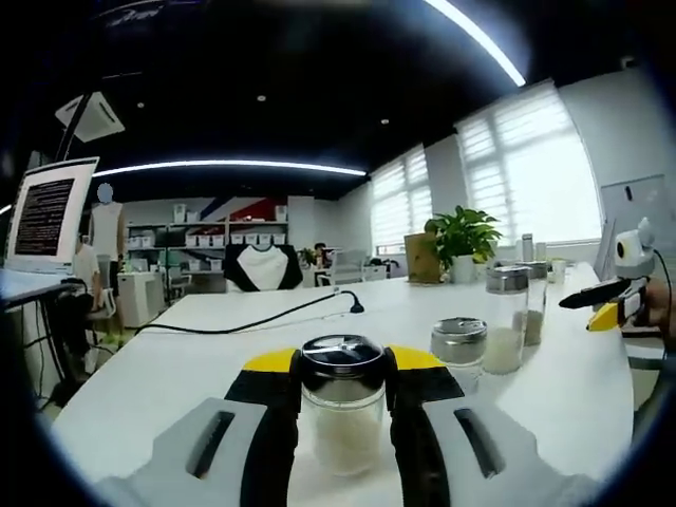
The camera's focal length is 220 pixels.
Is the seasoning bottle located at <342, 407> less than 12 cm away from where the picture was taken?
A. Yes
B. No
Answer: A. Yes
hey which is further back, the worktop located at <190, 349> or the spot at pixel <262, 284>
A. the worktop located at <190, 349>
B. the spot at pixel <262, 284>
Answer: B. the spot at pixel <262, 284>
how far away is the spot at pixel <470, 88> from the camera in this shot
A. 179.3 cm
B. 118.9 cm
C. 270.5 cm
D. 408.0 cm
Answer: A. 179.3 cm
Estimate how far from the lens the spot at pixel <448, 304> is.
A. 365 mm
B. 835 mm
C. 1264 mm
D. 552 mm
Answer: D. 552 mm
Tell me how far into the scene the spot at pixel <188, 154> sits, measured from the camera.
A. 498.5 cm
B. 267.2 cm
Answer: B. 267.2 cm
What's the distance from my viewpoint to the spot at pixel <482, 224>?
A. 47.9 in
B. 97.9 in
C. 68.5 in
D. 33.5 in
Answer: D. 33.5 in
